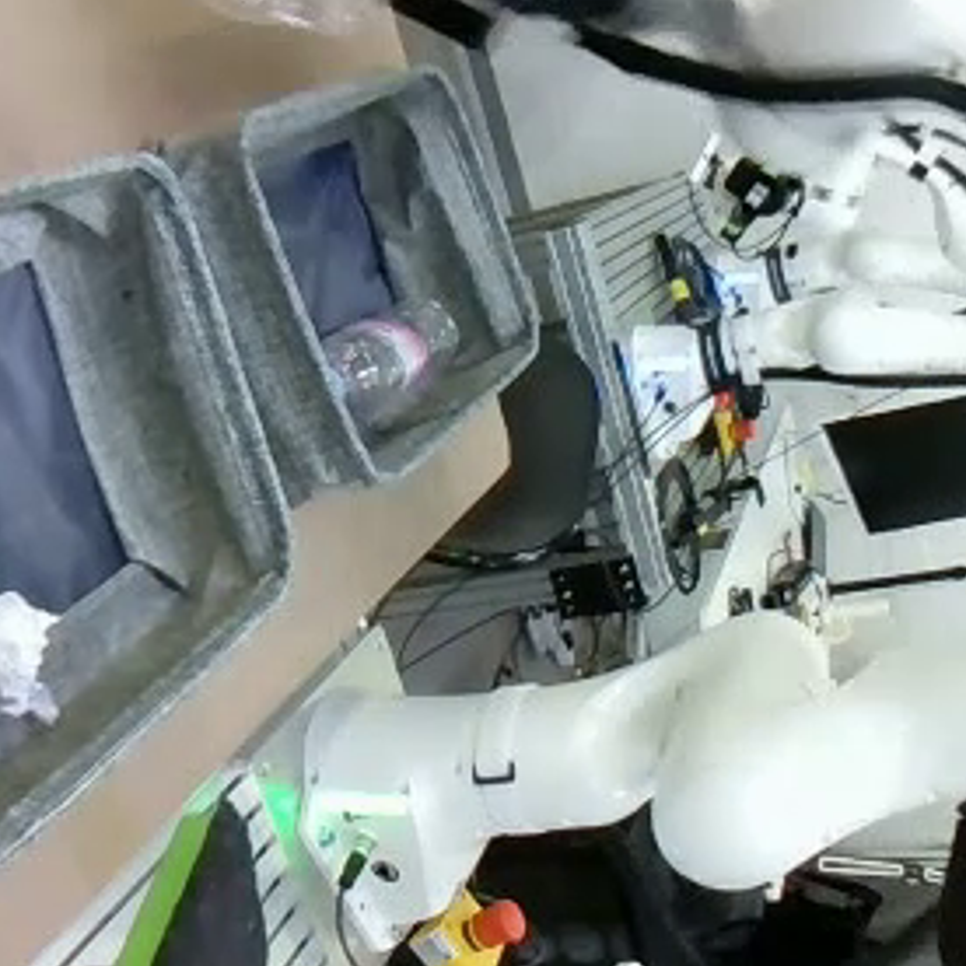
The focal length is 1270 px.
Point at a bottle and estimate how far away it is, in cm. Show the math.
Position in the image: (383, 358)
Endpoints: (377, 316), (416, 394)
Apparent span = √((416 - 377)² + (394 - 316)²) = 87 px
Physical span ≈ 5.6 cm
Depth = focal length × physical span / apparent span = 1270 × 5.6 / 87 = 81.7 cm
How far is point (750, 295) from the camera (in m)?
2.25
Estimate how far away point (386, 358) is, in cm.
79.0
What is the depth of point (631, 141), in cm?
351.4
